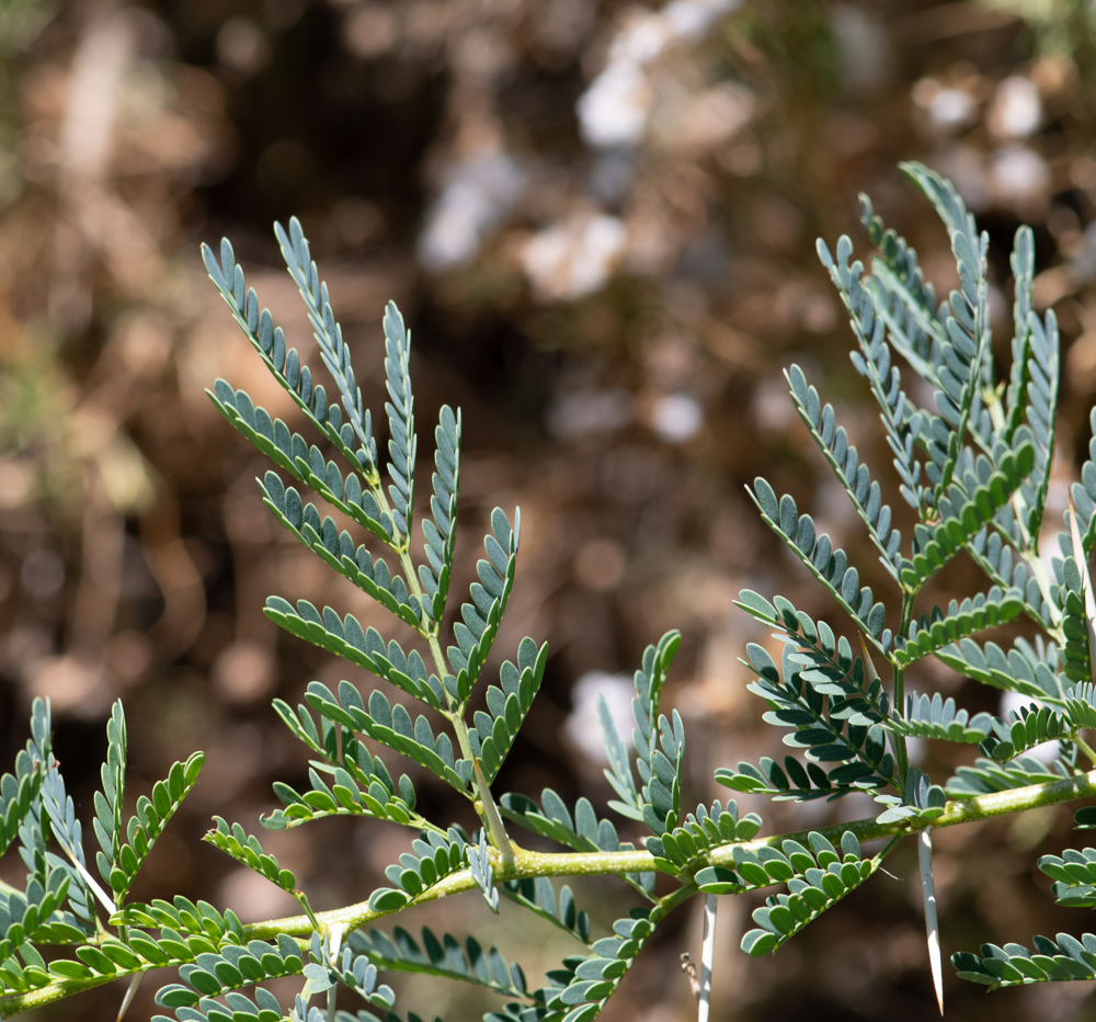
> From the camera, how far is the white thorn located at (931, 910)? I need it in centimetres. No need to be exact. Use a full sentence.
The camera sees the white thorn located at (931, 910) at a depth of 14cm.
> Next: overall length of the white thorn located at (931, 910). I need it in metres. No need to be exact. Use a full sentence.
The longest measurement of the white thorn located at (931, 910) is around 0.02m.
